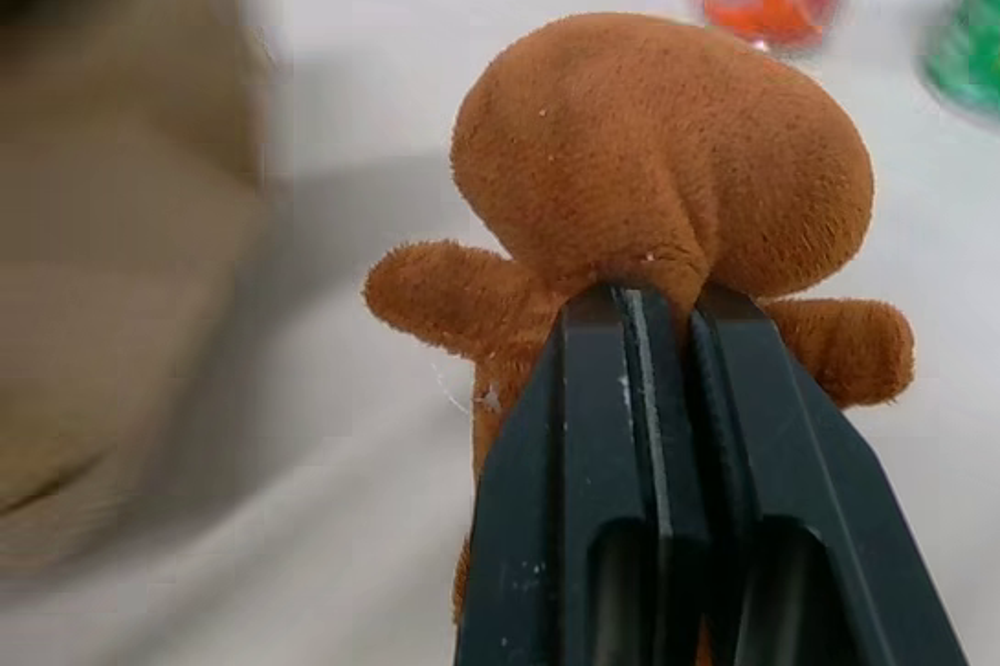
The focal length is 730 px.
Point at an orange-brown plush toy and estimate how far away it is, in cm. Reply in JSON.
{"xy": [633, 149], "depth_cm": 10.1}
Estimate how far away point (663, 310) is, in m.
0.085
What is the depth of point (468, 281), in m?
0.114
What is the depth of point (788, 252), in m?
0.104
